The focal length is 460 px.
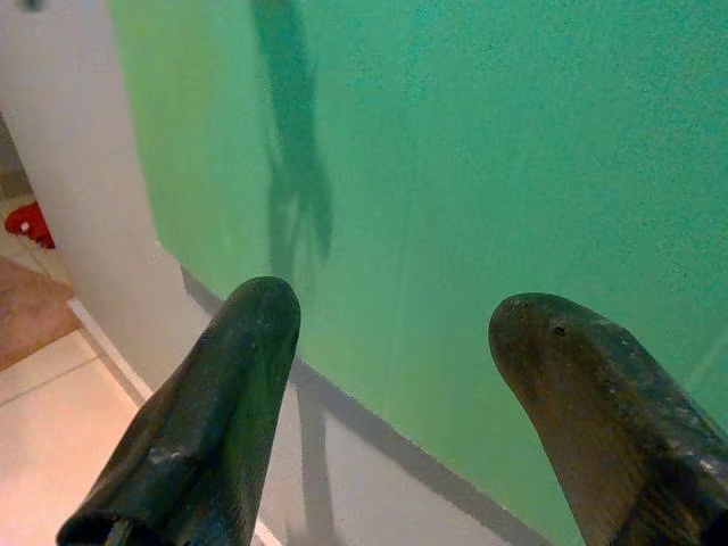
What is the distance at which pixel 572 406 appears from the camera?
2.96 inches

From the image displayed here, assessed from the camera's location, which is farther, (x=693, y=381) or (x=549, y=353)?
(x=693, y=381)

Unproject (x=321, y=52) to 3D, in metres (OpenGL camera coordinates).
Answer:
(-0.018, 0.105, -0.225)

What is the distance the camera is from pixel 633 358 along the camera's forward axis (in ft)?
0.219

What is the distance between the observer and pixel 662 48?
0.440 feet

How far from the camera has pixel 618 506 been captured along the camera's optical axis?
6.5cm

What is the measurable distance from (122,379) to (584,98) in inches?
40.42

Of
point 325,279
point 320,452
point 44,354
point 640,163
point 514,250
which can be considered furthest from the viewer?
point 44,354

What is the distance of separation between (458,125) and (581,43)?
54 mm

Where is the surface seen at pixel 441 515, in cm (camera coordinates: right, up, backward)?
(6.2, -18.5, -33.7)

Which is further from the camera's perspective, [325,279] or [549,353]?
[325,279]

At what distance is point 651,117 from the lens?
0.468ft

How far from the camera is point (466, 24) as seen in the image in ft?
0.561

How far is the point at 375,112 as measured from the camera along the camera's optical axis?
21.6cm

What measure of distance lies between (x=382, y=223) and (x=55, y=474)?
3.079 feet

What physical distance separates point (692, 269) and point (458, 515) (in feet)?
0.814

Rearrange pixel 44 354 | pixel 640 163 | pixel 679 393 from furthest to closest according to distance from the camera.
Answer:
pixel 44 354 > pixel 640 163 > pixel 679 393

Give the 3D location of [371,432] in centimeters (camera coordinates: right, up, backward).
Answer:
(1.0, -13.1, -36.0)

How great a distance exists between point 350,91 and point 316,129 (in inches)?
1.34

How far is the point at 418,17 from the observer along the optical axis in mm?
183

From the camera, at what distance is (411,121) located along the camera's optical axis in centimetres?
20.5

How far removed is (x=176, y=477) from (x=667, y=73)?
163mm

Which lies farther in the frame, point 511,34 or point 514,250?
point 514,250
